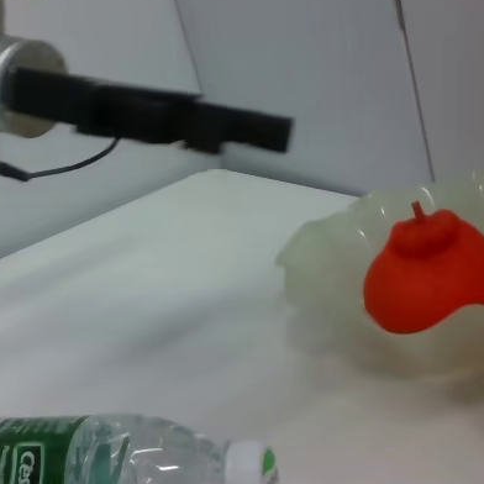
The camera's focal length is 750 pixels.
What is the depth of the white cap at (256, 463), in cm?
36.0
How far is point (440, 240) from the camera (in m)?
0.46
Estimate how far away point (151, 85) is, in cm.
95.3
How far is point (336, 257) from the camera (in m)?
0.55
